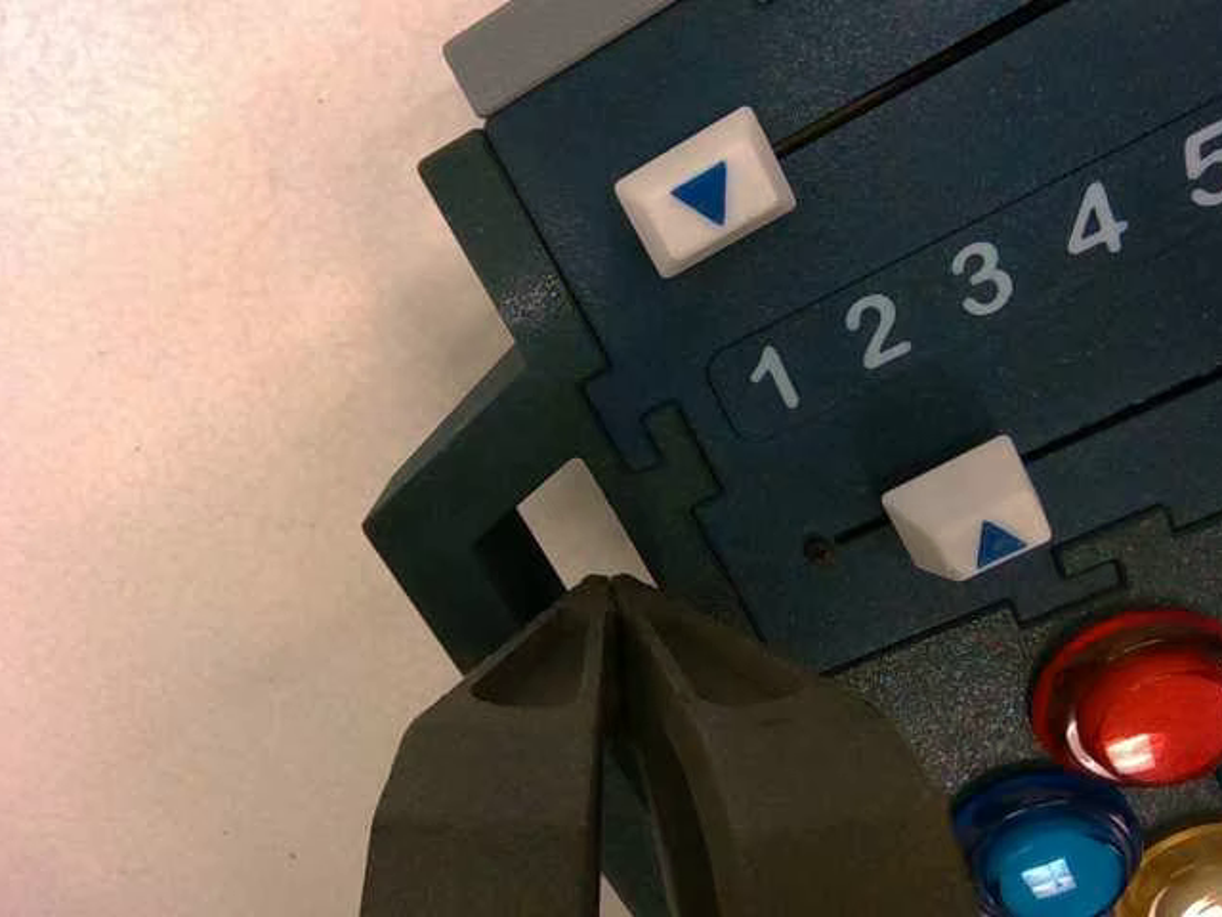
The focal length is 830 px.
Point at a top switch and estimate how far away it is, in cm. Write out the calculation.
Location: (703, 195)
Edge pixels: (638, 231), (773, 155)
Size in the image = sqrt((773 - 638)^2 + (231 - 155)^2) = 155 px
Real size: about 1.7 cm
Distance from the camera = focal length * real size / size in the image = 830 * 1.7 / 155 = 9.1 cm
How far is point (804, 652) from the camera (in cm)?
13.1
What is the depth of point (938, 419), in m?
0.12
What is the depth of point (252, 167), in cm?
19.4
